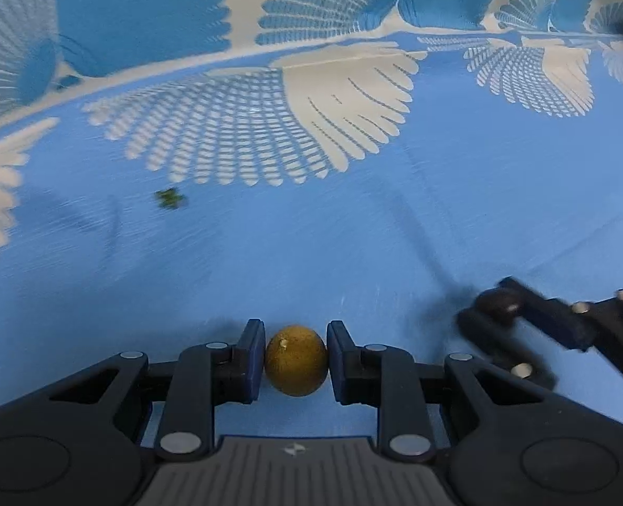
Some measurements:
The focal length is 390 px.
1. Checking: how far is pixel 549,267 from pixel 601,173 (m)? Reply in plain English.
They're about 0.149 metres apart.
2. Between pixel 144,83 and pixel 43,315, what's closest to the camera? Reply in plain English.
Pixel 43,315 is closer to the camera.
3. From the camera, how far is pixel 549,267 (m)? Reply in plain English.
It's roughly 0.235 metres from the lens.
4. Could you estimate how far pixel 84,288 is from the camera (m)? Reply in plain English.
Maybe 0.190 metres.
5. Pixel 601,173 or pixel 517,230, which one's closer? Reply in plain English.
Pixel 517,230, by the look of it.
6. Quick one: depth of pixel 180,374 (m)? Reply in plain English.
It's 0.087 metres away.
